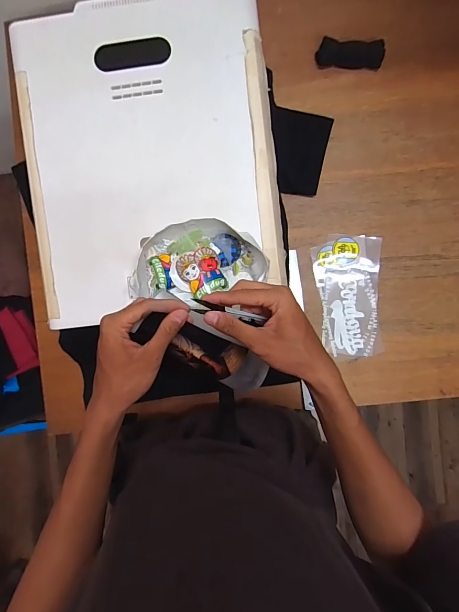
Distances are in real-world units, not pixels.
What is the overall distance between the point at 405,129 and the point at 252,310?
574mm

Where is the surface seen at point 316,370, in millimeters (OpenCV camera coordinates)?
(91, 68, 353)

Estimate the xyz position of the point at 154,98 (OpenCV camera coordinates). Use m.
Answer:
(-0.121, -0.335, 0.546)

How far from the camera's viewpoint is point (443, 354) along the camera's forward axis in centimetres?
70.4

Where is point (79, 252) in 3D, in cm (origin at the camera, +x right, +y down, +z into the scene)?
(-24.8, -8.9, 55.9)

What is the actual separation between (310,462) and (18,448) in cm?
174.9

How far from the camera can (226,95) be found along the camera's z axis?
537 mm

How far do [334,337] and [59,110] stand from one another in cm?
64.7

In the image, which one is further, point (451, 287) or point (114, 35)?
point (451, 287)

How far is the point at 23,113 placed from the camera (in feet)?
1.83

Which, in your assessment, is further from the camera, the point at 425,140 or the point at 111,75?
the point at 425,140

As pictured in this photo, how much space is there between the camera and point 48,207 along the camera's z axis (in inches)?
21.84

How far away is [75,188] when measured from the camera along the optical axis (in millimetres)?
556

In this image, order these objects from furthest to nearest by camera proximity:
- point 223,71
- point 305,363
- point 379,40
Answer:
1. point 379,40
2. point 223,71
3. point 305,363

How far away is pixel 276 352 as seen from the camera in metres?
0.35

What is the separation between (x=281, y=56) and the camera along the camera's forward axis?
707 millimetres

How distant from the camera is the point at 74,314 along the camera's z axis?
56.5 cm

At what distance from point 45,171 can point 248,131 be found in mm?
338

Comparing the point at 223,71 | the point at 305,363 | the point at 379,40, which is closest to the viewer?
the point at 305,363

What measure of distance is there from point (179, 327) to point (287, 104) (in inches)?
23.25

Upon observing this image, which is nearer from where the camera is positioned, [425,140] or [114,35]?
[114,35]

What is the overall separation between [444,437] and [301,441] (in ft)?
4.44

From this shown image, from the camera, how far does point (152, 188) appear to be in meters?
0.56
